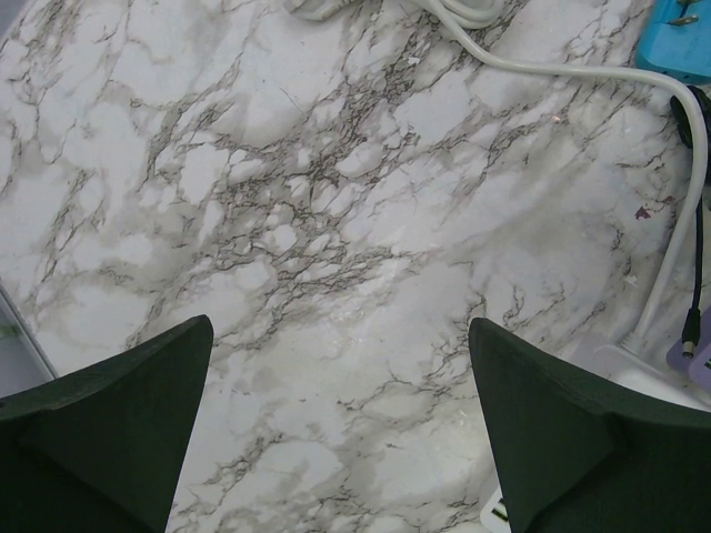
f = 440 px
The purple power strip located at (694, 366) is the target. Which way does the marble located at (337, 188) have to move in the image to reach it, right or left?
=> right
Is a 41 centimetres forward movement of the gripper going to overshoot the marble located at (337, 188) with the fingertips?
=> yes
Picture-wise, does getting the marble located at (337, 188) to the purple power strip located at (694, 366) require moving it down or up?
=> down
